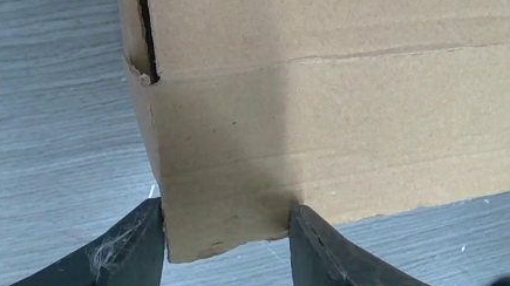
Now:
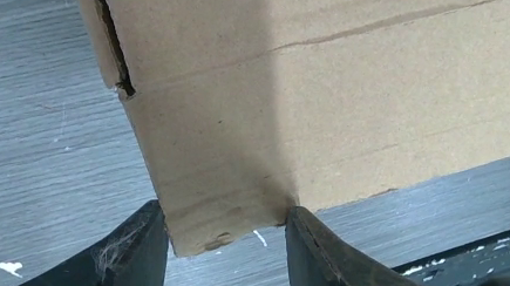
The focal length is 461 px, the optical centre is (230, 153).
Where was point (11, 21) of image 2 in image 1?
[58, 166]
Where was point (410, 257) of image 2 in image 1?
out of view
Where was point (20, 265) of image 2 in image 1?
out of view
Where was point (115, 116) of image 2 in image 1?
hidden
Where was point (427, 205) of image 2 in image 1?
out of view
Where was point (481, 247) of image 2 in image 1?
out of view
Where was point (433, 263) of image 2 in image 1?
out of view
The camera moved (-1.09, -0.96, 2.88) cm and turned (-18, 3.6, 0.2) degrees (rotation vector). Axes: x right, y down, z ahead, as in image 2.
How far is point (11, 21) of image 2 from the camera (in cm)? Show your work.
Same point in image 1: (58, 166)
Lens distortion: small
Corrected for the turn = (58, 166) rotated by (18, -3.6, -0.2) degrees = (16, 16)
Disparity in x = 16 - 11 = 5 px, too small to triangulate
Depth ≈ 17.1 cm
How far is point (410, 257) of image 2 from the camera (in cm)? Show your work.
Same point in image 1: out of view, so can't triangulate
Depth ≈ 34.1 cm
